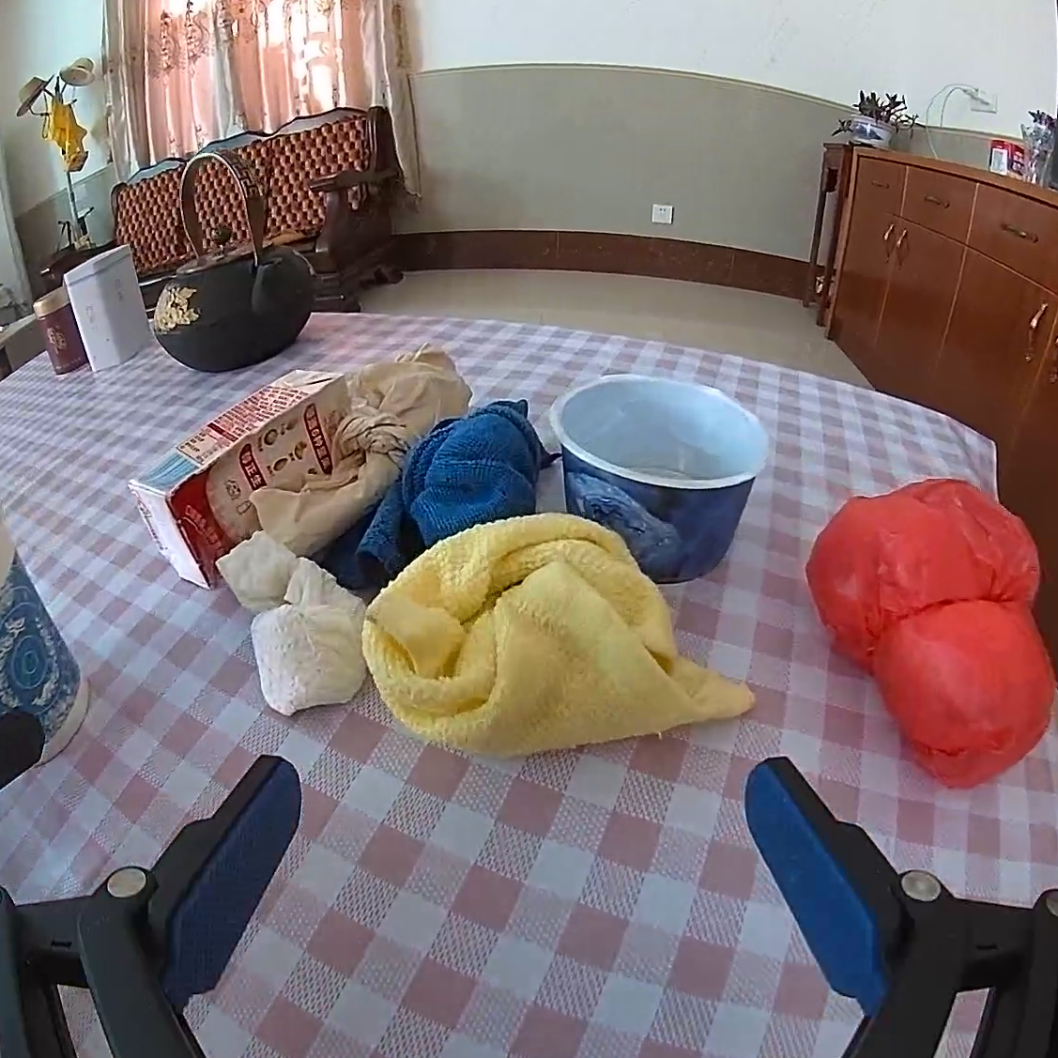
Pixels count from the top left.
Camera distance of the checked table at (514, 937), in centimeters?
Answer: Somewhere near 12.7 cm.
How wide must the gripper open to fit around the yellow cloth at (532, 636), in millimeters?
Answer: 81 mm
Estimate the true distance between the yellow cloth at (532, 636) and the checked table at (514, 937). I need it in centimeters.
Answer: They're about 7.7 cm apart.
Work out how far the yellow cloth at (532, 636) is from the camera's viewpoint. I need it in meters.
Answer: Maybe 0.141 m.
